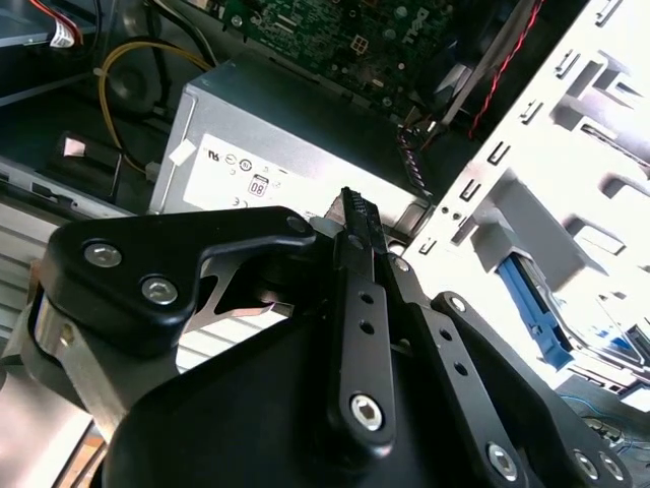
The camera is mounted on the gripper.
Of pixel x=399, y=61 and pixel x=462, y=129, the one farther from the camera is pixel x=399, y=61.
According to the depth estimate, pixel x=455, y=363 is 8.3 centimeters from the camera.
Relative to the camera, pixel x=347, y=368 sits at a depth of 6.9 centimeters.
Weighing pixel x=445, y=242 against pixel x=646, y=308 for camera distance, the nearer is pixel x=445, y=242.
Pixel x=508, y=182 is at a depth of 37.1 centimeters.
